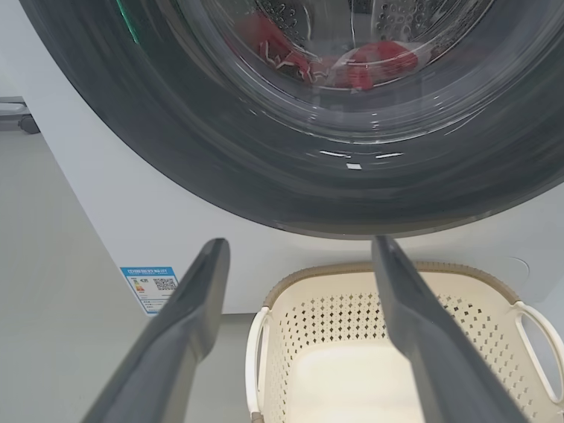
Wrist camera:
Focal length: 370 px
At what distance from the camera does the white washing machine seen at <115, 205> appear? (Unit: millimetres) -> 376 mm
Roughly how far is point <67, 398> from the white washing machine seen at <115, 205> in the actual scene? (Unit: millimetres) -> 264 mm
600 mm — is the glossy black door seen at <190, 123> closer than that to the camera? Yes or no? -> yes
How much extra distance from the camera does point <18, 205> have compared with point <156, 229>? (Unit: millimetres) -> 320 mm
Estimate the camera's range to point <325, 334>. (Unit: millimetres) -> 475 mm
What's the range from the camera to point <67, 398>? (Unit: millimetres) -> 462 mm
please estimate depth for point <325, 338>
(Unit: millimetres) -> 478 mm
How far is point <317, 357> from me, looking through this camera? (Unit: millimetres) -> 476 mm
